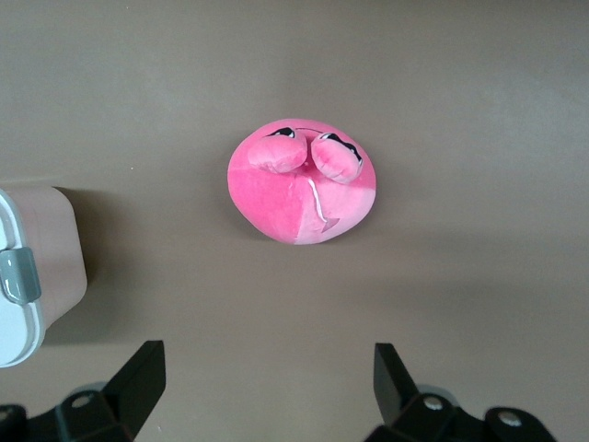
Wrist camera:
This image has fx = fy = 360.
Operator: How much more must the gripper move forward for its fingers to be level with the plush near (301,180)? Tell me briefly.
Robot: 226mm along the approach axis.
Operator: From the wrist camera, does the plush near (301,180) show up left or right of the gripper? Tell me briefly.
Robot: right
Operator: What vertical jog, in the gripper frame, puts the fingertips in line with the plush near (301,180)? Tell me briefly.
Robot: About 79mm up.
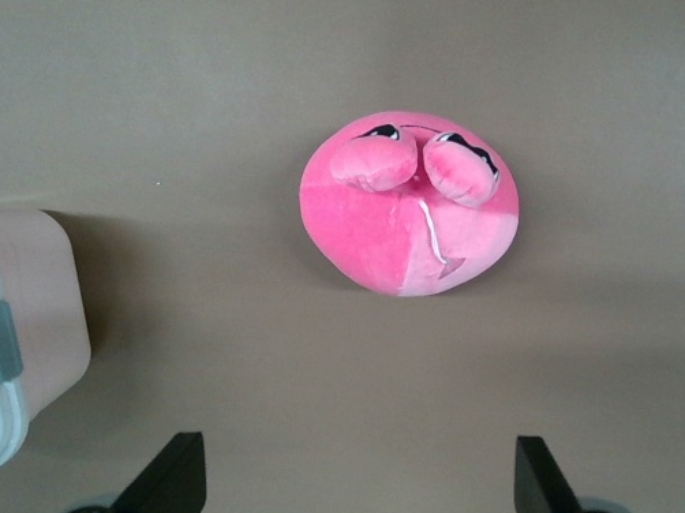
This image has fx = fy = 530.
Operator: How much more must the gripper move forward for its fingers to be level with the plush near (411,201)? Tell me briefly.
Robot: 227mm along the approach axis.
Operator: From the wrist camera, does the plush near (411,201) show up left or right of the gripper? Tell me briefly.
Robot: right
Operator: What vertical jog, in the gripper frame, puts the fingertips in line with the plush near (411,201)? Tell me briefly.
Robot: About 74mm up.
